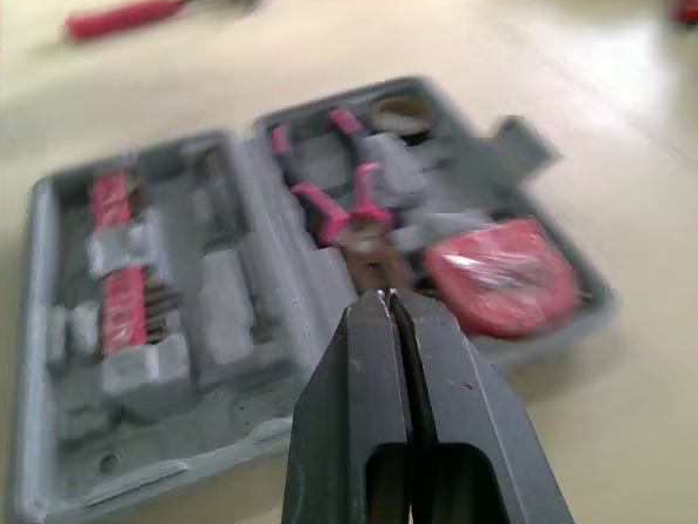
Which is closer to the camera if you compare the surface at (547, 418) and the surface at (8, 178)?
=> the surface at (547, 418)
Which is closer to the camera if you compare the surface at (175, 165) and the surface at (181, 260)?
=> the surface at (181, 260)
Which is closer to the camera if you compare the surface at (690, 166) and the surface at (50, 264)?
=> the surface at (50, 264)
